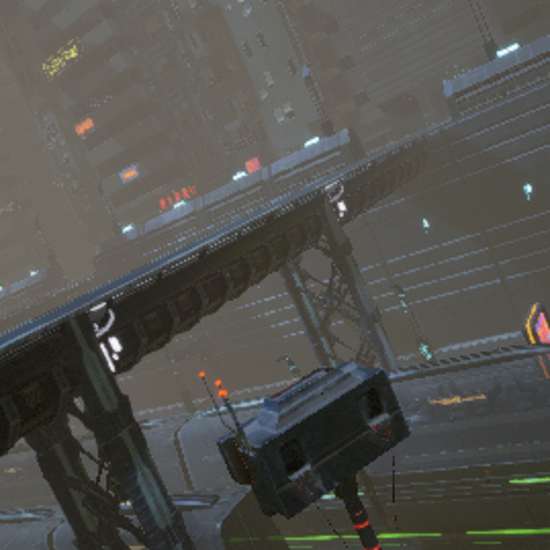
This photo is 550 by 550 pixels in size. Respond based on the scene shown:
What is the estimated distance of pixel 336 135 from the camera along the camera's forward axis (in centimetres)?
3949

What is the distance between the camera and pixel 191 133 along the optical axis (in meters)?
58.1

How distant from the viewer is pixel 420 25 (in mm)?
45030

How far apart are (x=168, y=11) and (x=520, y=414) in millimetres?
44498

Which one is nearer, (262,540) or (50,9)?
(262,540)

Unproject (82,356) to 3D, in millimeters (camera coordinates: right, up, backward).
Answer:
(-4373, -1830, -14469)

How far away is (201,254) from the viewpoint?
17.9m

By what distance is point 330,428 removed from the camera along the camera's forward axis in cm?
1057

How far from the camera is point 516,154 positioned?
34429 millimetres

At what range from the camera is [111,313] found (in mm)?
14784

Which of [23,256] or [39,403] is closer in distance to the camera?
[39,403]

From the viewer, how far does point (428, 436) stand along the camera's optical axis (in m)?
24.8

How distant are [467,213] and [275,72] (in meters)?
23.0

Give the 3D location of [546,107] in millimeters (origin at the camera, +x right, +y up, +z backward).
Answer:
(13149, 8253, -33050)

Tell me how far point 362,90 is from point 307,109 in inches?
176

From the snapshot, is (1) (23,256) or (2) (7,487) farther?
(1) (23,256)

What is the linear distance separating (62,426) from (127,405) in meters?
2.58

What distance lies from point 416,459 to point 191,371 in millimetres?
29871

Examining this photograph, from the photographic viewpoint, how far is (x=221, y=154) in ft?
188

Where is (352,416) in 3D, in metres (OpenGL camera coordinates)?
(1.21, -2.27, -10.78)

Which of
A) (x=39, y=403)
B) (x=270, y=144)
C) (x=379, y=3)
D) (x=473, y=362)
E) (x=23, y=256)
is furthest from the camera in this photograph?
(x=23, y=256)

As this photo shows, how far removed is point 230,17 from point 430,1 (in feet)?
54.6

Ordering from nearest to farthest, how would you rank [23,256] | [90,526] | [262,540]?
[90,526]
[262,540]
[23,256]
